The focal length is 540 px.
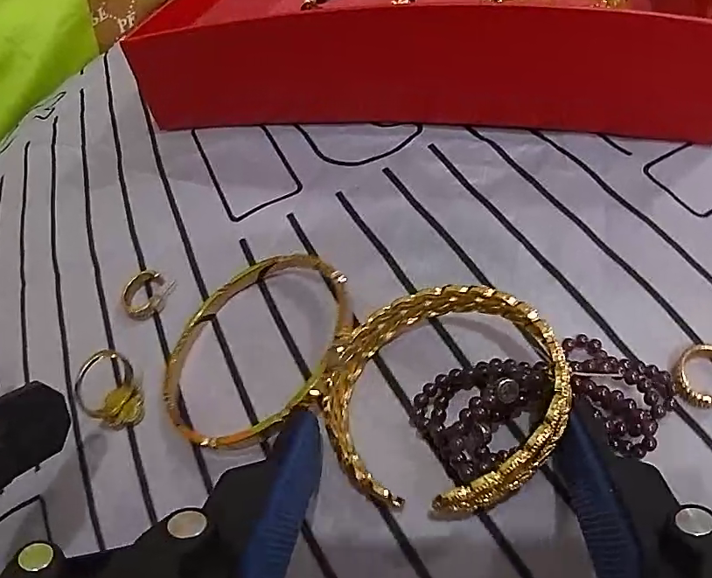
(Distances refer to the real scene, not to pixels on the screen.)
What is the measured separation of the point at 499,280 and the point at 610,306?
1.29 inches

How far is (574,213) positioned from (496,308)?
0.156ft

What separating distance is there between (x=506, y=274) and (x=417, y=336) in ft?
0.104

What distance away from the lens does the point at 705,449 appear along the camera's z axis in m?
0.106

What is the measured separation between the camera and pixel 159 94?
0.708 feet

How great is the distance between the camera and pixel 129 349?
164mm

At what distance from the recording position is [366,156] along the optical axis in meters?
0.194

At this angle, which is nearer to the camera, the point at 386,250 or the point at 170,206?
the point at 386,250

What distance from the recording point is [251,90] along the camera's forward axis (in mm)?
204

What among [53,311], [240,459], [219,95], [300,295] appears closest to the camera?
[240,459]

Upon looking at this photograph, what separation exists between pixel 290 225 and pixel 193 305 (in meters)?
0.042

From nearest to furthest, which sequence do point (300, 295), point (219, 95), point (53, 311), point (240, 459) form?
1. point (240, 459)
2. point (300, 295)
3. point (53, 311)
4. point (219, 95)

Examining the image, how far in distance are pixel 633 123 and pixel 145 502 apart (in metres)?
0.197

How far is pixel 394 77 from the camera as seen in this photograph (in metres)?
0.182

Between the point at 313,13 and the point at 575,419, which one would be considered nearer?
the point at 575,419

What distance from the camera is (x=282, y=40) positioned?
0.181 m

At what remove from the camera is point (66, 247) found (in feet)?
0.666

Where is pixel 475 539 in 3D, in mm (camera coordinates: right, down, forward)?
(25, 56, 109)

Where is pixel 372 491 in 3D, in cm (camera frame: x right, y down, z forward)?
(0.3, 4.7, 11.9)

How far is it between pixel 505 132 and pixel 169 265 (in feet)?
0.424

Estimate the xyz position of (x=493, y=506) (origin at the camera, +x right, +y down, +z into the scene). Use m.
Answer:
(0.030, 0.049, 0.113)

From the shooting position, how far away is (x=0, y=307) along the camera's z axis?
19.1 cm

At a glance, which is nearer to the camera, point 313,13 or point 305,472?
point 305,472
